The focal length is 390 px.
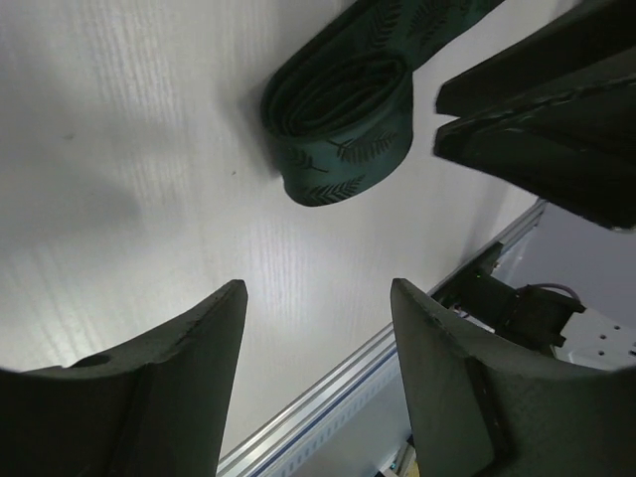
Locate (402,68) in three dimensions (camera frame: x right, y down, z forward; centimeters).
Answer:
(3.9, -7.7, 17.9)

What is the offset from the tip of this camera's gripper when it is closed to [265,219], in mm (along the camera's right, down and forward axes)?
(-26, -27, 60)

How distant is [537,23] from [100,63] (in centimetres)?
36.0

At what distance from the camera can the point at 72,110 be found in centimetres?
12.3

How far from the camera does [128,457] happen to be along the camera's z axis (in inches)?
2.59

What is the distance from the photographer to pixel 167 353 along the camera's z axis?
8.0cm

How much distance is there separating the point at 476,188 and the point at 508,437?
1.294ft

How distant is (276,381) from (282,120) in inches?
8.25

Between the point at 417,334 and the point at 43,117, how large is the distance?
0.426ft

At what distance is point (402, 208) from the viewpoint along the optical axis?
0.32 meters

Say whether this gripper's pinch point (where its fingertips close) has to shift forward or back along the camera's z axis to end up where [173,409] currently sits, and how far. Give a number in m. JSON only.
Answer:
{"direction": "back", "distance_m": 0.070}

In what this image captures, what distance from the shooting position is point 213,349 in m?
0.11

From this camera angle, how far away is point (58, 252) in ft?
0.46

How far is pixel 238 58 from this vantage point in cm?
15.5

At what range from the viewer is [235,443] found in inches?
11.89

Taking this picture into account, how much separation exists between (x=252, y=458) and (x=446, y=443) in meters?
0.30

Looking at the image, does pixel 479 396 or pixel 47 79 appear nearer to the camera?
pixel 479 396

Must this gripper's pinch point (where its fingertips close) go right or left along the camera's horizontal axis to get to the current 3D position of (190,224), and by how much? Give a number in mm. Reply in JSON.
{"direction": "left", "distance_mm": 56}

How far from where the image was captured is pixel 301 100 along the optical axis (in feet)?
0.57

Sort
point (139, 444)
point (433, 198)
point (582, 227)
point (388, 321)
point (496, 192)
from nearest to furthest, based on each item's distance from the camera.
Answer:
point (139, 444), point (433, 198), point (388, 321), point (496, 192), point (582, 227)

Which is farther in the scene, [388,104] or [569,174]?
[388,104]

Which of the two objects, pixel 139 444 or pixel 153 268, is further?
pixel 153 268

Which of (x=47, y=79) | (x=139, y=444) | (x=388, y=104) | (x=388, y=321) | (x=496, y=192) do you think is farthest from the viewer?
(x=496, y=192)

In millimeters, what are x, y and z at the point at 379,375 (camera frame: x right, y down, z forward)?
(75, 169, 469)

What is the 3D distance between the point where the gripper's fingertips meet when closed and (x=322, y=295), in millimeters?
143

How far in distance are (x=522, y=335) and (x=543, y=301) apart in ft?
0.16

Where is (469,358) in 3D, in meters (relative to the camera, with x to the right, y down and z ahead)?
(0.030, 0.024, 0.075)
